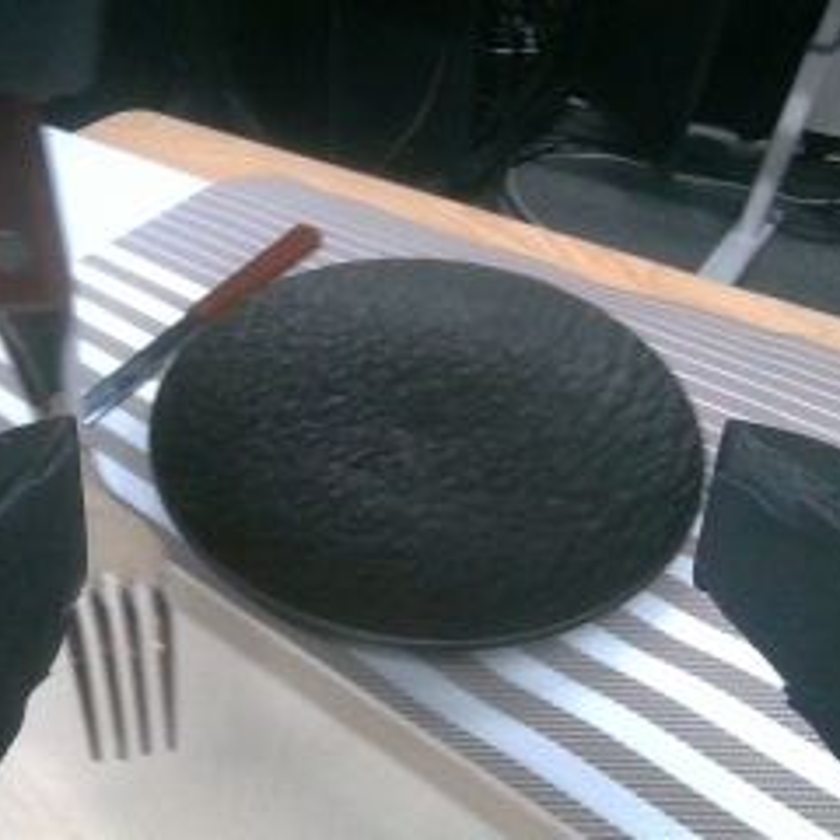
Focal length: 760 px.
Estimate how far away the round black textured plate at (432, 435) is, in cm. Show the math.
Actual size ≈ 20.0 cm
Edges: (152, 453), (701, 453)
Apparent size = 701 - 152 = 549 px
Distance = focal length × actual size / apparent size = 760 × 20.0 / 549 = 27.7 cm
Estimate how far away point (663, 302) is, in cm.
39.1
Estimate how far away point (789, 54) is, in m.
1.587
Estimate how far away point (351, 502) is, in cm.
27.9
